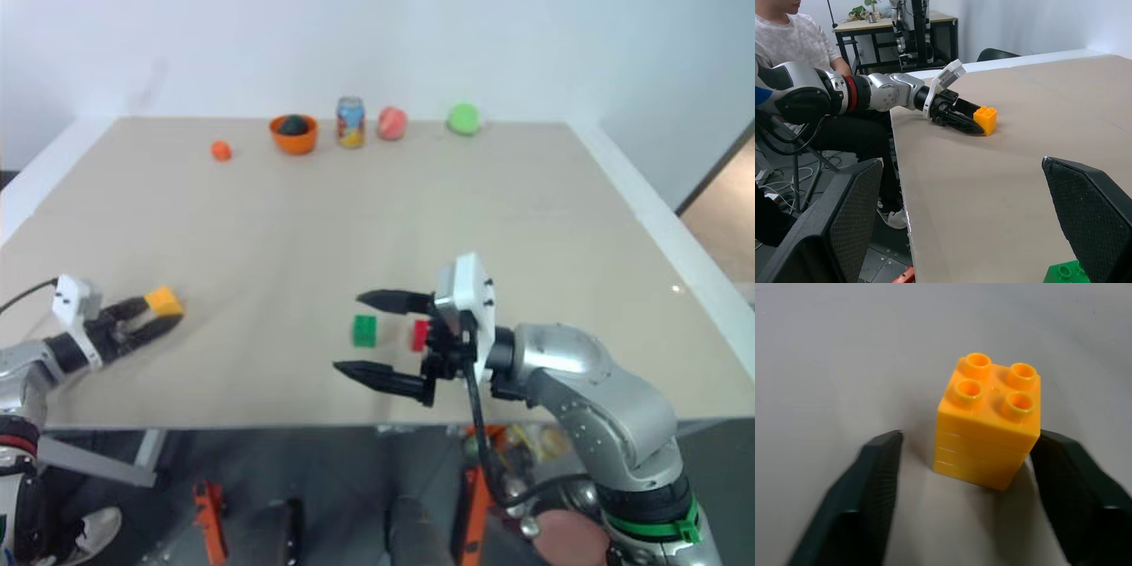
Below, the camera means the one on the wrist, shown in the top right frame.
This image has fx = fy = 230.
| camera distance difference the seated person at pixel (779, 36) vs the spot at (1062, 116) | 43 centimetres |
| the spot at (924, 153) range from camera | 38 centimetres |
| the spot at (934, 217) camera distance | 27 centimetres |
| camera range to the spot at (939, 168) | 34 centimetres |
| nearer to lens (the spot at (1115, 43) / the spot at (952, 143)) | The spot at (952, 143) |
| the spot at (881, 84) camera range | 40 centimetres |
